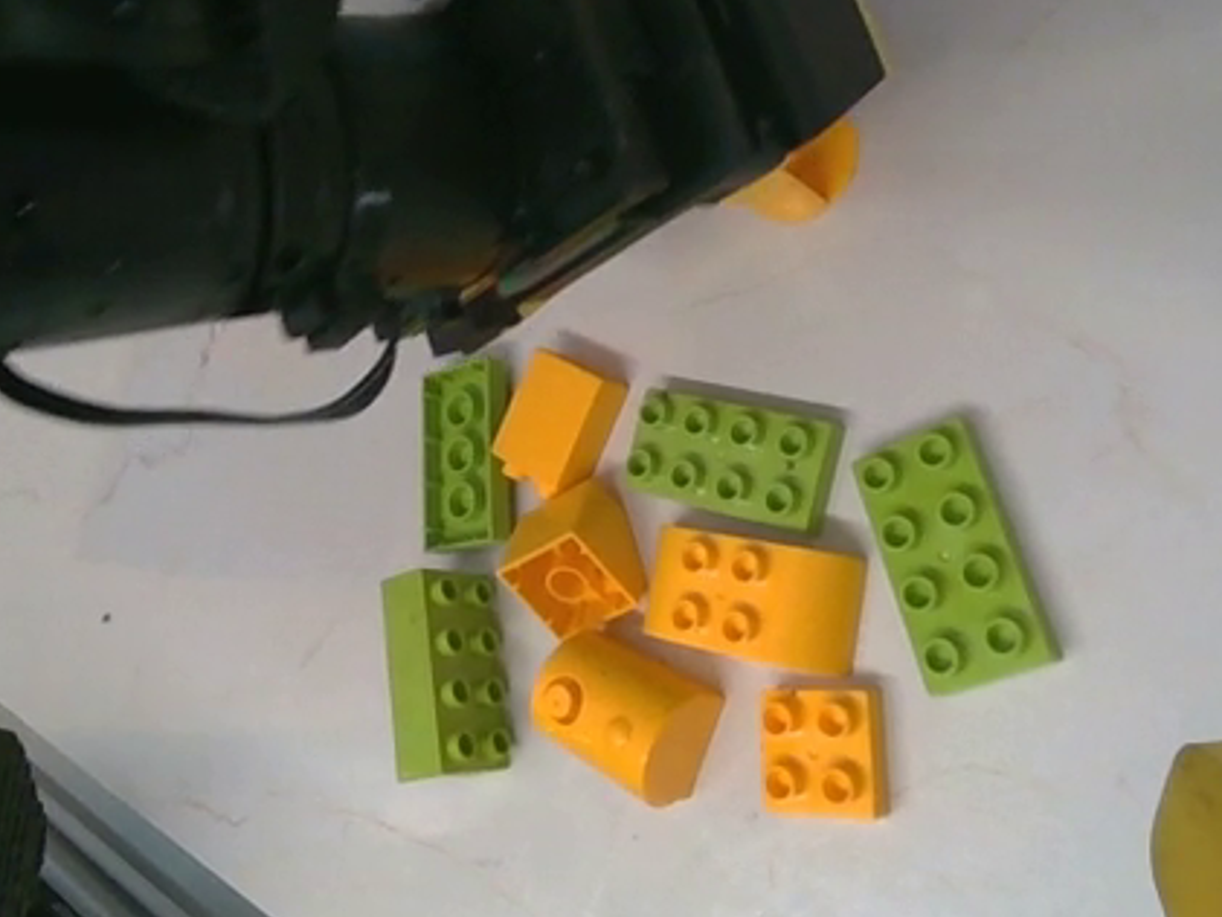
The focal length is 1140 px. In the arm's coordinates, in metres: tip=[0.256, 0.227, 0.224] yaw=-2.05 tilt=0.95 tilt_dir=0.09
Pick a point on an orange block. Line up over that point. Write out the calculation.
Orange block: pixel (622, 709)
Going straight down, the gripper lands at: (1151, 744)
Gap right in the picture ≈ -0.126 m
Gap up in the picture ≈ 0.008 m
Picture right, in the arm's axes = (cos(yaw), sin(yaw)) = (cos(-2.05), sin(-2.05)) = (-0.461, -0.887)
Picture up, in the arm's axes = (-sin(yaw), cos(yaw)) = (0.887, -0.461)
Move = gap right × picture right + gap up × picture up = -0.126 × (-0.461, -0.887) + 0.008 × (0.887, -0.461) = (0.065, 0.108) m
Target = tip + move = (0.256, 0.227) + (0.065, 0.108) = (0.321, 0.335) m
Length of the move = √(0.065² + 0.108²) = 0.126 m
Already lined up (within 0.02 m)? 0.126 ≥ 0.02, so no
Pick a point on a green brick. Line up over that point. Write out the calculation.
Green brick: pixel (976, 628)
Going straight down, the gripper lands at: (1151, 744)
Gap right in the picture ≈ -0.034 m
Gap up in the picture ≈ 0.028 m
Picture right, in the arm's axes = (cos(yaw), sin(yaw)) = (cos(-2.05), sin(-2.05)) = (-0.461, -0.887)
Picture up, in the arm's axes = (-sin(yaw), cos(yaw)) = (0.887, -0.461)
Move = gap right × picture right + gap up × picture up = -0.034 × (-0.461, -0.887) + 0.028 × (0.887, -0.461) = (0.041, 0.017) m
Target = tip + move = (0.256, 0.227) + (0.041, 0.017) = (0.297, 0.244) m
Length of the move = √(0.041² + 0.017²) = 0.044 m
Already lined up (within 0.02 m)? 0.044 ≥ 0.02, so no
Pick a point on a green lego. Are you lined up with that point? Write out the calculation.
Green lego: pixel (727, 457)
Going straight down, the gripper lands at: (1151, 744)
Gap right in the picture ≈ -0.101 m
Gap up in the picture ≈ 0.078 m
Picture right, in the arm's axes = (cos(yaw), sin(yaw)) = (cos(-2.05), sin(-2.05)) = (-0.461, -0.887)
Picture up, in the arm's axes = (-sin(yaw), cos(yaw)) = (0.887, -0.461)
Move = gap right × picture right + gap up × picture up = -0.101 × (-0.461, -0.887) + 0.078 × (0.887, -0.461) = (0.116, 0.054) m
Target = tip + move = (0.256, 0.227) + (0.116, 0.054) = (0.372, 0.281) m
Length of the move = √(0.116² + 0.054²) = 0.128 m
Lined up (within 0.02 m)? 0.128 ≥ 0.02, so no
